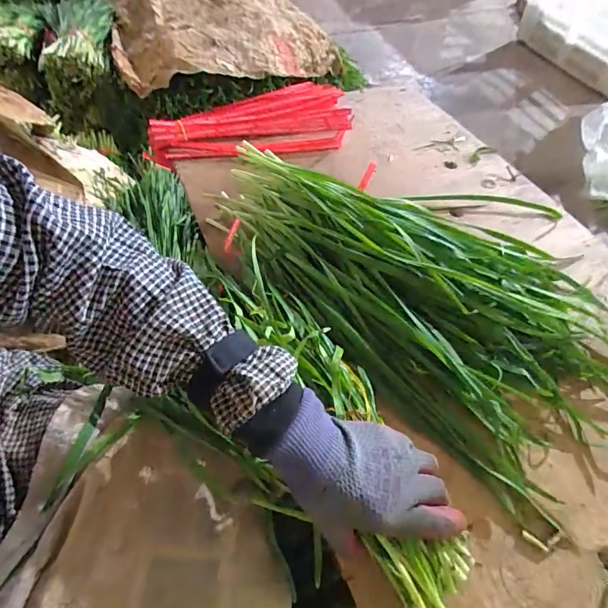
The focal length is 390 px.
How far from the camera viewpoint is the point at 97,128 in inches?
47.28

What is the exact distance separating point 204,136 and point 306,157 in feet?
0.559

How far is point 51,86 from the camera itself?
1.148 metres

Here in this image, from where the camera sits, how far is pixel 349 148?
2.206ft

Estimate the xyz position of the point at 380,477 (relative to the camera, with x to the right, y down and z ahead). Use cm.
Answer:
(5.8, 13.2, 29.7)

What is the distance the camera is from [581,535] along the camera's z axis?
1.148 ft

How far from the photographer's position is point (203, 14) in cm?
122.2

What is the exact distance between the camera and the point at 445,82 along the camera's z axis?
1.611 m

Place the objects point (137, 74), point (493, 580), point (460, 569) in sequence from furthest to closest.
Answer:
point (137, 74) > point (493, 580) > point (460, 569)

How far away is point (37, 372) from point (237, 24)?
123.1 cm

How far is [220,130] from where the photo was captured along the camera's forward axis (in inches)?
25.39

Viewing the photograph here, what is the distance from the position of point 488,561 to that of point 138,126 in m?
1.303

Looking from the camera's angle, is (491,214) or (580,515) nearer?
(580,515)

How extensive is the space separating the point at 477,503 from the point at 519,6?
2.768m

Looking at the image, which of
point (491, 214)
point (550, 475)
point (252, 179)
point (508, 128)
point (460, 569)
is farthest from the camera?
point (508, 128)

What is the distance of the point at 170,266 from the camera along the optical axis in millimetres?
319

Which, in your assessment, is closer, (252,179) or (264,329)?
(264,329)

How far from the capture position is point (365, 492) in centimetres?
28.9

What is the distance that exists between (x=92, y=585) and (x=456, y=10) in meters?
2.916

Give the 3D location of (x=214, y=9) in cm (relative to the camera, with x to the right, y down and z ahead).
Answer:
(-27.9, -92.0, 122.2)

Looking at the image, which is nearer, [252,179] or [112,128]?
[252,179]

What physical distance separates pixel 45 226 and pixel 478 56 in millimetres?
2195

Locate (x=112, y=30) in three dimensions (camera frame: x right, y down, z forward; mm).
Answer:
(-567, -810, 1162)
